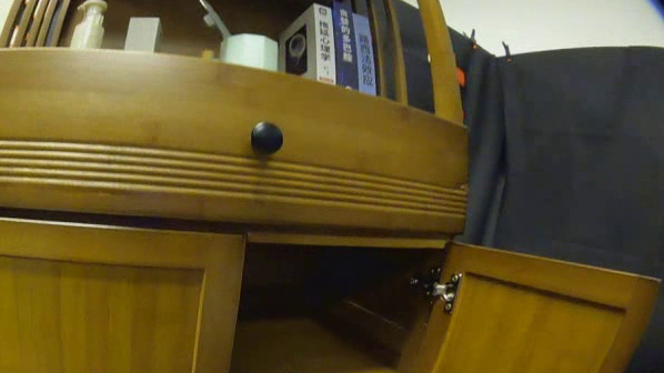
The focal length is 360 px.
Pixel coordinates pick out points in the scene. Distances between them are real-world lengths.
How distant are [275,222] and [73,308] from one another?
0.594 feet

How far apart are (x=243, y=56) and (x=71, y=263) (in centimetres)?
34.0

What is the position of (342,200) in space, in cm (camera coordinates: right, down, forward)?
(1.0, 1.3, 31.4)

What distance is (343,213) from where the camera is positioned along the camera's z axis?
31.5 cm

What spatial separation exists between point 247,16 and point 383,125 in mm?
494

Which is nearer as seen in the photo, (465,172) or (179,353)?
(179,353)

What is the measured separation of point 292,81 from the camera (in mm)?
287

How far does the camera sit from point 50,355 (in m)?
0.188

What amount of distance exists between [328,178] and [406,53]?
0.766 m

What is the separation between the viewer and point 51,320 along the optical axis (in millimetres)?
190

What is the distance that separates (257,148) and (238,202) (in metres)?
0.050

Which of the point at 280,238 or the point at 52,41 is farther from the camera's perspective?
the point at 52,41

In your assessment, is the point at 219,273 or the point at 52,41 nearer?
the point at 219,273

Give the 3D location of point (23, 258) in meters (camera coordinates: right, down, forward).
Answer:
(-0.217, 0.057, 0.179)

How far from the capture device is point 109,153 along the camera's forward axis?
21.4 centimetres

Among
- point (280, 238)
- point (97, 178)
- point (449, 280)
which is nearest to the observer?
point (97, 178)

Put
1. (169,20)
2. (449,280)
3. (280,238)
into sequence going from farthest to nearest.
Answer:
(169,20), (449,280), (280,238)

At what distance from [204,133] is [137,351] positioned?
0.211 metres

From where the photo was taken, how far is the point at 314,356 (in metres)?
0.475

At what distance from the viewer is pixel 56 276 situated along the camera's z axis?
19.3 cm

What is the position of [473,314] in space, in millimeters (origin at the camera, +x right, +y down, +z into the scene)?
(169, 147, 352)

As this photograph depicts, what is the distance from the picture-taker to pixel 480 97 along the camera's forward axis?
104.3cm

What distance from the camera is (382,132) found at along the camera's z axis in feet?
1.103
